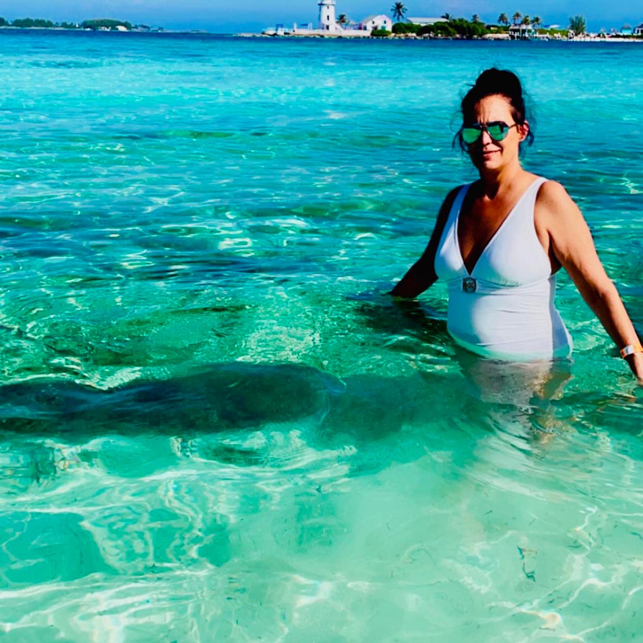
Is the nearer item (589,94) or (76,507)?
(76,507)

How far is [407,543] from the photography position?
3246mm

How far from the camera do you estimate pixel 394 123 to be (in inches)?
734

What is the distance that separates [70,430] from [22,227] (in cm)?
528

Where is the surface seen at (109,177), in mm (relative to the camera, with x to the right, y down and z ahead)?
(-3120, -2122, 11633)

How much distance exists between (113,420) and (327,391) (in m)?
1.20

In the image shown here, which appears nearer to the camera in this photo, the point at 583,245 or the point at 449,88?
the point at 583,245

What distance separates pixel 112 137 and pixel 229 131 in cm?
259

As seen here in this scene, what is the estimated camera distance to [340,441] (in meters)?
4.04

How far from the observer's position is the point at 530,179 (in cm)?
383

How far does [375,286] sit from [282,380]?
83.8 inches

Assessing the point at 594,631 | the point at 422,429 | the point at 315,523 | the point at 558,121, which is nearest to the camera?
the point at 594,631

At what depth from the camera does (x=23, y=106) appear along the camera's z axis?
66.4ft

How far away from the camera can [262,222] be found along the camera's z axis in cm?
907

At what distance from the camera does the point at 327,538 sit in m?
3.29

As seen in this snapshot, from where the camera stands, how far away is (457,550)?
3.20 meters

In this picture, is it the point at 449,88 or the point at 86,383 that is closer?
the point at 86,383

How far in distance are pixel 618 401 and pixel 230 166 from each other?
9.49 metres

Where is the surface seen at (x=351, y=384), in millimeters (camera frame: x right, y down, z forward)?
(175, 370, 4656)

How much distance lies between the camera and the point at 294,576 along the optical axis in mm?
3062

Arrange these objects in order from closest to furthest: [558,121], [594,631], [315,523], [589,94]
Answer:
[594,631]
[315,523]
[558,121]
[589,94]

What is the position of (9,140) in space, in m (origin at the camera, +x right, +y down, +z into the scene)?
(-5.87, -3.41, 14.85)

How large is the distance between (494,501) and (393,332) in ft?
6.35
